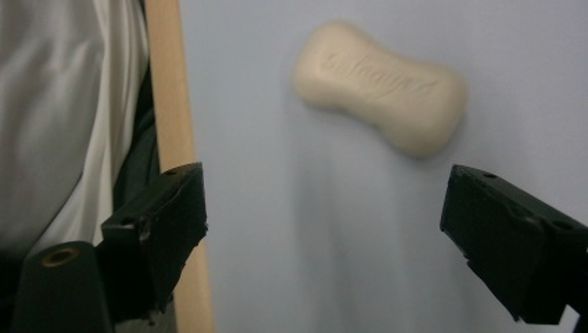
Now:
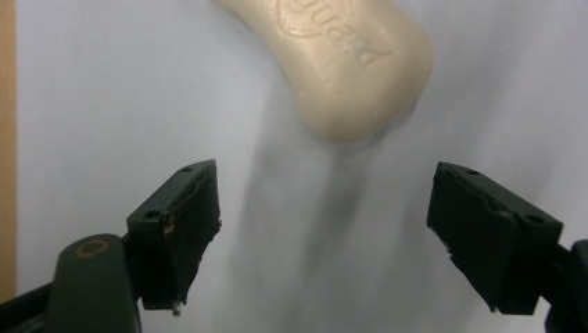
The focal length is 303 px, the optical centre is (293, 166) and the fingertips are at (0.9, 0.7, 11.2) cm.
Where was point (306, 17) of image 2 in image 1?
[380, 85]
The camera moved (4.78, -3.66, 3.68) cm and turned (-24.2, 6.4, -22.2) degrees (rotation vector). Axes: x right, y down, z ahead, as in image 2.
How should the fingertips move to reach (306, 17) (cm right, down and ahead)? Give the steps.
Same point in image 1: (380, 85)
Lens distortion: small
Without the rotation = (380, 85) rotated by (24.2, -6.4, 22.2) degrees = (414, -27)
Disparity in x = 414 − 306 = 108 px
Pixels from centre = 414 − 293 = 121 px
Depth = (focal length × move right − pixels from centre × move ahead) / disparity = (303 × 4.78 − 121 × 3.68) / 108 = (1448.34 − 445.28) / 108 = 1003.06 / 108 = 9.3 cm
Right of the camera = (x − centre x) × depth / focal length = (306 − 293) × 9.3 / 303 = 0.4 cm
Down from the camera = (y − centre y) × depth / focal length = (17 − 166) × 9.3 / 303 = -4.6 cm
From the fingertips = (right, down, depth) − fingertips = (0.4, -4.6, 9.3) − (0.9, 0.7, 11.2) = (-0.5, -5.3, -1.9) cm
If I closed now, would that point be between the fingertips? no
